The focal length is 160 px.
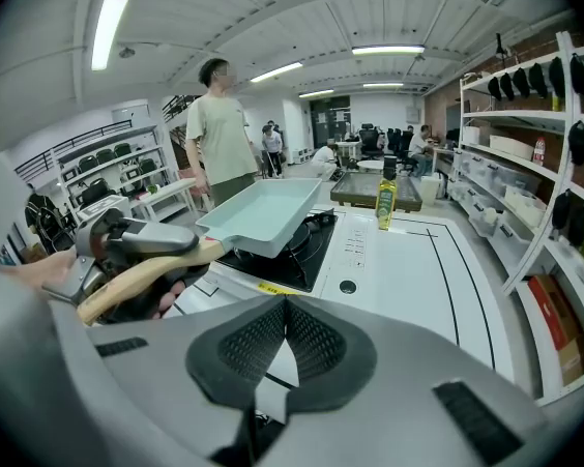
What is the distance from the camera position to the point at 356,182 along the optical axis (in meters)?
1.204

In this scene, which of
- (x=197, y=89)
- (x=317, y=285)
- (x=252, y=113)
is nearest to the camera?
(x=317, y=285)

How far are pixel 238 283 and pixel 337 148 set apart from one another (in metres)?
3.869

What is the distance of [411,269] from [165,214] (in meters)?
3.759

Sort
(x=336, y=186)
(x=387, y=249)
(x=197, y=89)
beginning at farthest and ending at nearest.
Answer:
(x=197, y=89)
(x=336, y=186)
(x=387, y=249)

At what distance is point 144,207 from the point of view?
1638mm

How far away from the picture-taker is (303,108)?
486.0cm

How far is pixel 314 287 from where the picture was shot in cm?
21.5

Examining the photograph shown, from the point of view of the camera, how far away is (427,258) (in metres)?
0.314

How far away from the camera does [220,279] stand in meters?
0.269

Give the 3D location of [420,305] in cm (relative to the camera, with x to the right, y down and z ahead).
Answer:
(23.8, 13.8, 23.1)

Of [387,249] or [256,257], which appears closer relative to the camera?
[256,257]

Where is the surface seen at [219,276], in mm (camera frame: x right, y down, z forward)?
(-132, 80, 265)

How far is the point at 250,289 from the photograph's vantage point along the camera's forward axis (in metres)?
0.231

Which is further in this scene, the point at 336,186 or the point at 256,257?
the point at 336,186

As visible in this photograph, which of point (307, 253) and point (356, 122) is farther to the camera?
point (356, 122)

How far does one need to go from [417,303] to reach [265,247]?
0.295 meters

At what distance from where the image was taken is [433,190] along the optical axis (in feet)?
6.365

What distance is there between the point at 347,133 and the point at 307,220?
5396 mm

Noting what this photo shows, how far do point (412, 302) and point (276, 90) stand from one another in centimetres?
586.1

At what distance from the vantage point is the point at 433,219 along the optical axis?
427 millimetres

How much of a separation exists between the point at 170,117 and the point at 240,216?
8.082 metres

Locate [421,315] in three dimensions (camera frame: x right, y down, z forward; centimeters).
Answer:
(23.0, 14.9, 21.6)
